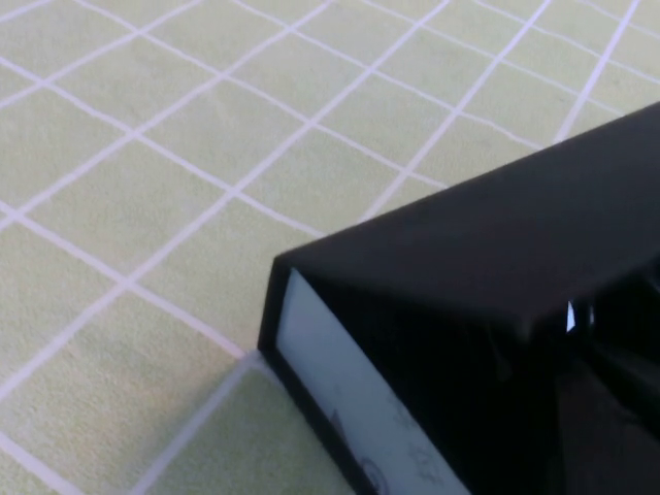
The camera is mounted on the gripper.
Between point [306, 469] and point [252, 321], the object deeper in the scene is point [252, 321].
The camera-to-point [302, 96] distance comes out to 23.4 cm.
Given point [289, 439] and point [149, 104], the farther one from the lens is point [149, 104].
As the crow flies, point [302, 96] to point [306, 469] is 14.4 cm.
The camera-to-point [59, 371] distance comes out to 14.6 cm.
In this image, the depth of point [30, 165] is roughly 18.7 cm.
